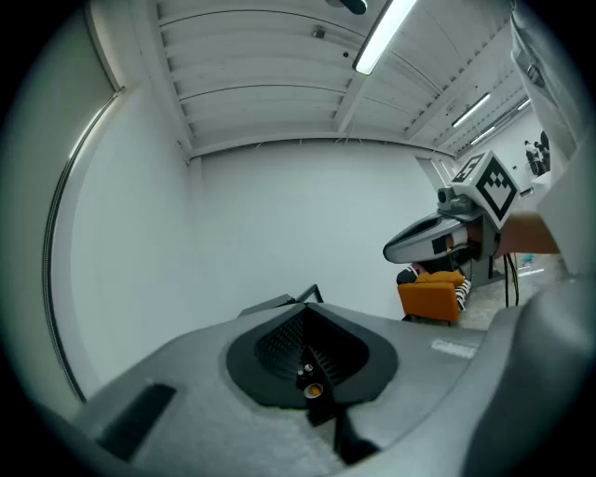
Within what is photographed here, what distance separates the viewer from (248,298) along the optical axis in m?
1.08

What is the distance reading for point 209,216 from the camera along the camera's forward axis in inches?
46.38

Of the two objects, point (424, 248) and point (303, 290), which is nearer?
point (424, 248)

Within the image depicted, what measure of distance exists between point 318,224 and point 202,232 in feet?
3.61

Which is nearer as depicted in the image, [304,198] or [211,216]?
[211,216]

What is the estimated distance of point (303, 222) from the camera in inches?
53.87

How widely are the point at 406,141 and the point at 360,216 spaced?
225.8cm

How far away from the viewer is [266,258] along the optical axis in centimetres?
120.4

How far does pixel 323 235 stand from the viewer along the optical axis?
54.35 inches

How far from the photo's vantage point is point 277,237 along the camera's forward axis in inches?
50.30

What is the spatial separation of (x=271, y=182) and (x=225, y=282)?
1073 millimetres

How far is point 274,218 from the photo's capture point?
131.6cm

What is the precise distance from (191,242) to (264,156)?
3.953ft

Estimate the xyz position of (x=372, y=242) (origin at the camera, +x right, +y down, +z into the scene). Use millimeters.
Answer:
(810, 60, 1490)

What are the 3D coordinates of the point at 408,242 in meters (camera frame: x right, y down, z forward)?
(0.132, 0.006, 0.148)

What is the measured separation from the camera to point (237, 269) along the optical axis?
1.12 meters
